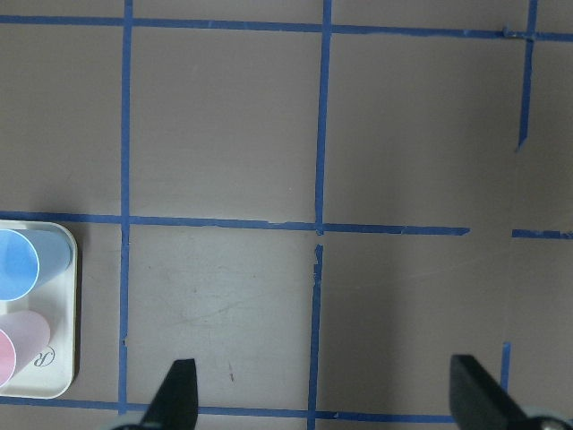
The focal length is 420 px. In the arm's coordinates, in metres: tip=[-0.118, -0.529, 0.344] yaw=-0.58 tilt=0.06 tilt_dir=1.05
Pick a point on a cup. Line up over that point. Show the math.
Cup: pixel (32, 268)
Spot straight below the gripper: (302, 246)
Error right in the picture ≈ -0.307 m
Error up in the picture ≈ -0.011 m
Picture right, in the arm's axes = (cos(yaw), sin(yaw)) = (cos(-0.58), sin(-0.58)) = (0.836, -0.548)
Picture up, in the arm's axes = (-sin(yaw), cos(yaw)) = (0.548, 0.836)
Move = error right × picture right + error up × picture up = -0.307 × (0.836, -0.548) + (-0.011) × (0.548, 0.836) = (-0.263, 0.159) m
Goal = tip + move = (-0.118, -0.529) + (-0.263, 0.159) = (-0.381, -0.370) m
Length of the move = √((-0.263)² + 0.159²) = 0.307 m
Lined up before the move (within 0.02 m)? 0.307 ≥ 0.02, so no
